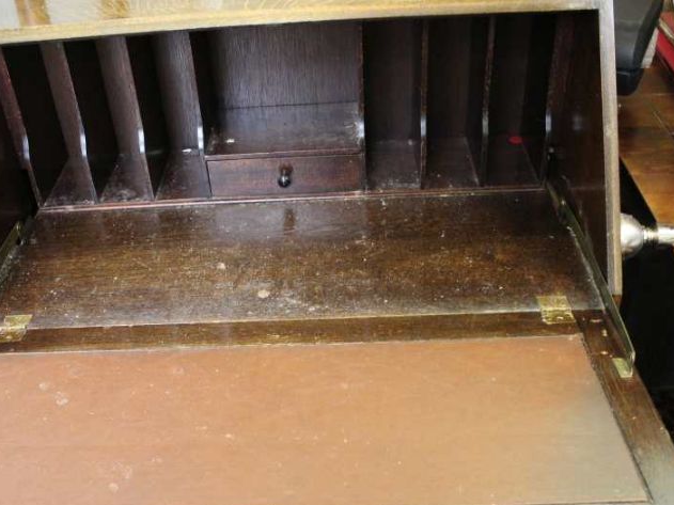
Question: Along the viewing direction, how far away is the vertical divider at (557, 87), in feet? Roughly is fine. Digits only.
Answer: 5

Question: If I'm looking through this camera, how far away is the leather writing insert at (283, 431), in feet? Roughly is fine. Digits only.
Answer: 4

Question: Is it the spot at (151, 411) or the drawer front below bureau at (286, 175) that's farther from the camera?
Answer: drawer front below bureau at (286, 175)

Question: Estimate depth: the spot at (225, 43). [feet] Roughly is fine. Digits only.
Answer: 5

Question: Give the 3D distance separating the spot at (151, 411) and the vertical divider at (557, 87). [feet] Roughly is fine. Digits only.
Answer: 2

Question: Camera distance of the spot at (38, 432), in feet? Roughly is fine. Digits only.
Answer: 4

